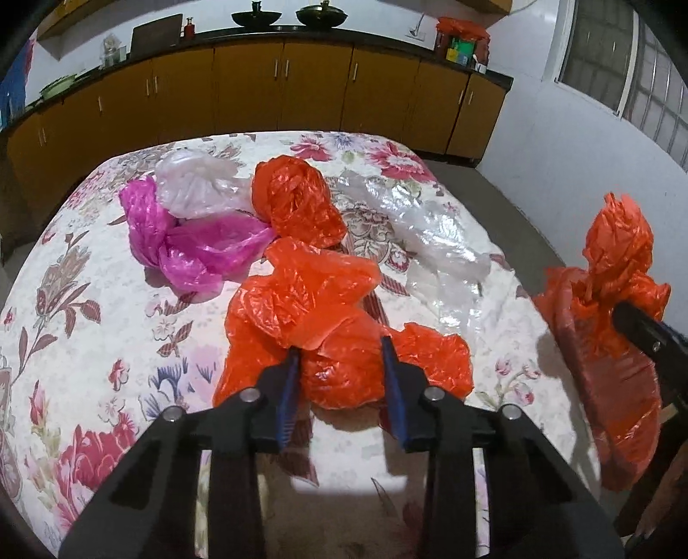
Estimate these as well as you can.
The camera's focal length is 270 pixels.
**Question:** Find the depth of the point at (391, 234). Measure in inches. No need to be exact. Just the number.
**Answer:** 9

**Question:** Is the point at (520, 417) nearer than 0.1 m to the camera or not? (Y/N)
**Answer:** Y

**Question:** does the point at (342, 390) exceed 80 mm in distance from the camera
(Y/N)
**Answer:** Y

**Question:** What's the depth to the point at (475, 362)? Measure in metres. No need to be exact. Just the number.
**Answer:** 0.15

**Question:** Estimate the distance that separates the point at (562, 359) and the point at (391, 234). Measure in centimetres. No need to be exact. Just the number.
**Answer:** 18

